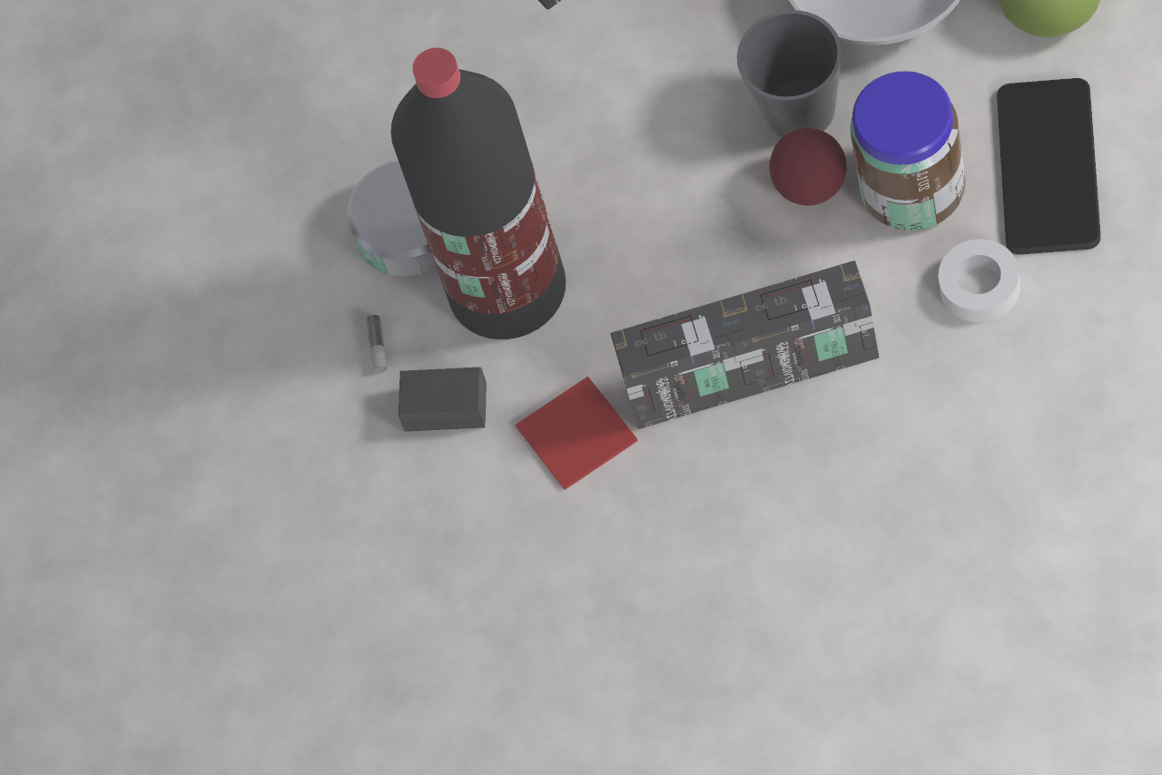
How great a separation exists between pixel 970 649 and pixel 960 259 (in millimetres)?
297

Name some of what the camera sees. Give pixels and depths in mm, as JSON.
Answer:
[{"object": "battery", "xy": [376, 343], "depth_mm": 3177}, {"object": "ball", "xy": [807, 166], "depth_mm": 3145}]

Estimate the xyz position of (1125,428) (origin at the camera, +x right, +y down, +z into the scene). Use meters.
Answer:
(0.383, 0.029, 3.073)

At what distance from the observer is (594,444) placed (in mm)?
3122

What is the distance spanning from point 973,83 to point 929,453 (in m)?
0.305

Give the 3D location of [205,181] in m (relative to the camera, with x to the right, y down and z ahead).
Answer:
(-0.282, -0.155, 3.273)

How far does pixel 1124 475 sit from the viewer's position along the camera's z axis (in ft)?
10.029

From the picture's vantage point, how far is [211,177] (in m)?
3.274

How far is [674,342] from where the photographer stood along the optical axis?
306.1cm

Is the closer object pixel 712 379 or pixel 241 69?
pixel 712 379

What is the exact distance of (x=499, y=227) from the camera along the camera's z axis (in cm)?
303.8

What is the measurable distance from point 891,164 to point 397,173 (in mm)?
376

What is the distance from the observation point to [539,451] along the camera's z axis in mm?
3125

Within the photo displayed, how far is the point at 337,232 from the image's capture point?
323.7 centimetres

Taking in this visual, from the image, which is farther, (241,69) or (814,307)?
(241,69)

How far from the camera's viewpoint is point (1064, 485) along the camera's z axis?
120.47 inches

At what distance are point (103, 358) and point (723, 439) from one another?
46.9 centimetres

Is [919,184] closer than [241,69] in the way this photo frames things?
Yes
